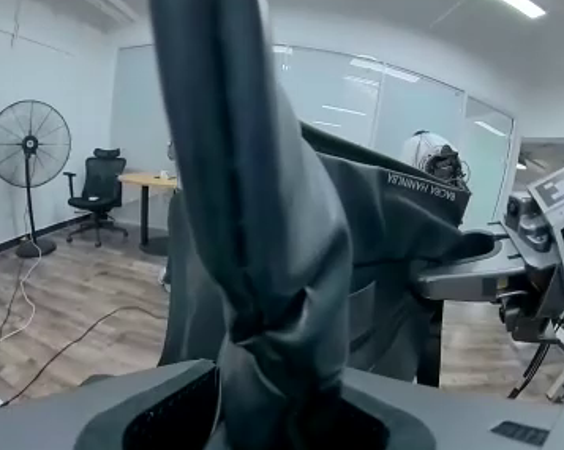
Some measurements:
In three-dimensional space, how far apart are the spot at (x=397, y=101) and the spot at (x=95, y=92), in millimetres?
Somewhere around 3833 mm.
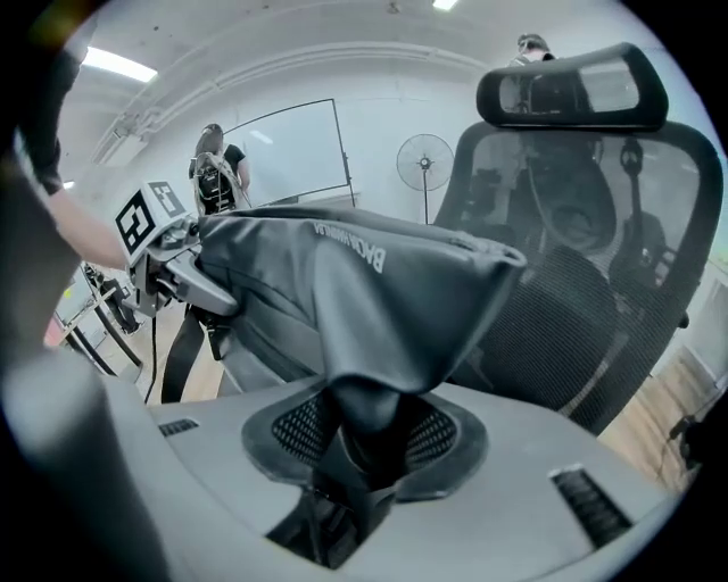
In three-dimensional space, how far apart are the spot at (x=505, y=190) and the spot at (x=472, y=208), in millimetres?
Somewhere around 71 mm.
